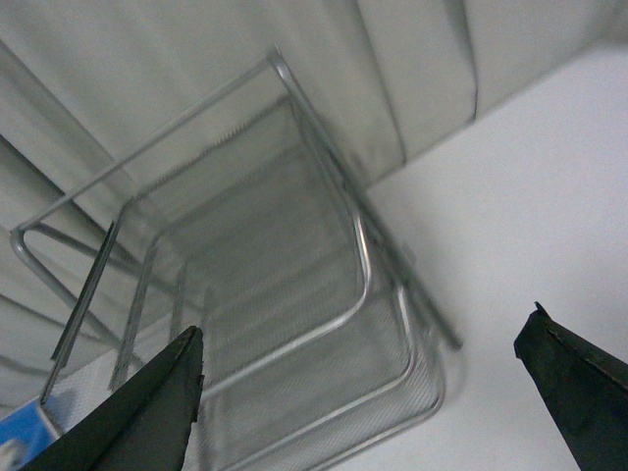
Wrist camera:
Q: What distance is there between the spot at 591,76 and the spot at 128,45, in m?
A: 0.570
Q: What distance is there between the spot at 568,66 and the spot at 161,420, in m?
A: 0.677
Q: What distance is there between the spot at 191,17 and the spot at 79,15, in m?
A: 0.100
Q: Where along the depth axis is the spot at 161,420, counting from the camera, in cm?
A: 7.8
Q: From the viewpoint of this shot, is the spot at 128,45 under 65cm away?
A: yep
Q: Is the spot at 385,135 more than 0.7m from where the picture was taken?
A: nope
